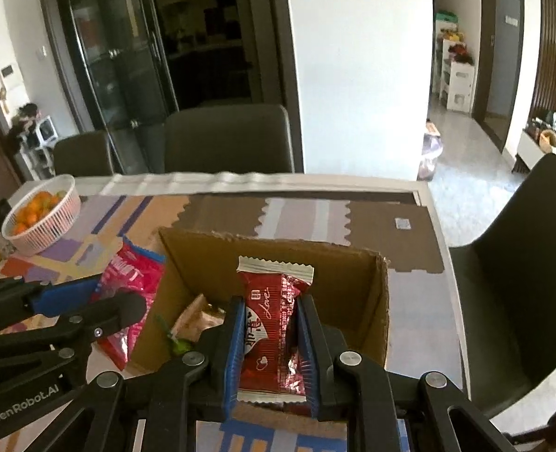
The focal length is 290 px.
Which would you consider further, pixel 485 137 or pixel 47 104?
pixel 485 137

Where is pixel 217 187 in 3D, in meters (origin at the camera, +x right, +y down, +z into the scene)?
(-0.131, -0.084, 0.611)

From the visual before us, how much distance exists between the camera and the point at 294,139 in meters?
1.35

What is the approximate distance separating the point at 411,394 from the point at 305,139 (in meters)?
1.36

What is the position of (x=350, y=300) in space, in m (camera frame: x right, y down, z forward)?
(0.076, 0.077, 0.286)

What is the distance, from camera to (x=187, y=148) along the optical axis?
744 millimetres

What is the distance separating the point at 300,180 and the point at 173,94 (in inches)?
48.30

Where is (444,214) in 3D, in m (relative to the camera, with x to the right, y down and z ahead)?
(0.993, -0.068, 1.514)

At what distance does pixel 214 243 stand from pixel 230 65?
3.25 meters

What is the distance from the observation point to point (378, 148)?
1.29 metres

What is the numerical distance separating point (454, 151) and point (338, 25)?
166.9cm

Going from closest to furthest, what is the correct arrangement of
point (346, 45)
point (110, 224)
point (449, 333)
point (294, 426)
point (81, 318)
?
1. point (81, 318)
2. point (294, 426)
3. point (449, 333)
4. point (110, 224)
5. point (346, 45)

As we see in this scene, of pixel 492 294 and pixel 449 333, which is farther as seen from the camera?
pixel 492 294

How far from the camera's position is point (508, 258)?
0.52 meters

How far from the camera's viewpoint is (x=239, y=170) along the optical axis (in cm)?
73.2

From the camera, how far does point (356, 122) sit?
122.3 cm

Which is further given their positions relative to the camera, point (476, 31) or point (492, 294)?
point (476, 31)

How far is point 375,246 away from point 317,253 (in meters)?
0.22

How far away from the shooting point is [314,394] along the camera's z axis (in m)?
0.07

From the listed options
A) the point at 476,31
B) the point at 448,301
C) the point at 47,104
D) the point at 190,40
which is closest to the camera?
the point at 448,301

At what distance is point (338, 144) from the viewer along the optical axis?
4.340 feet

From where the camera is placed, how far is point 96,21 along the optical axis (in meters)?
1.14

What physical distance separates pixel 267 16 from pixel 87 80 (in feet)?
4.11
